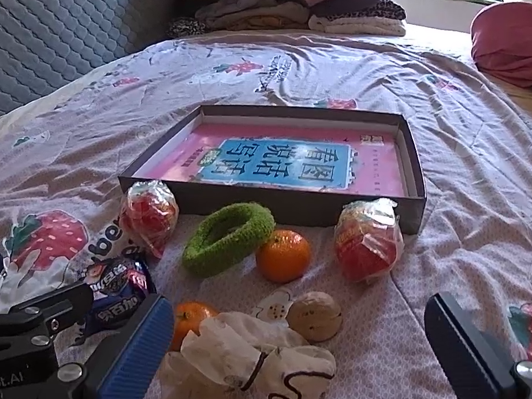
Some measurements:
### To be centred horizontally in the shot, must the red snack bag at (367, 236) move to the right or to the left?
Left

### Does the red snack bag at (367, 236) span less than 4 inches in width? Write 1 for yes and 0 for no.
1

